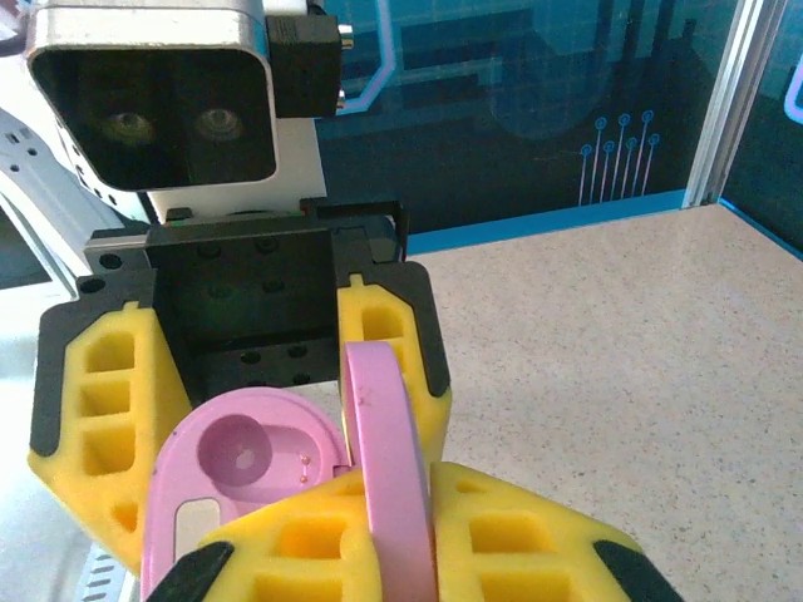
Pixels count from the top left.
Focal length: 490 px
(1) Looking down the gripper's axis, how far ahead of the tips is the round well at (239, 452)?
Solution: around 1.4cm
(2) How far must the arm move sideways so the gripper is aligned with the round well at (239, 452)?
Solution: 3.7cm to the left
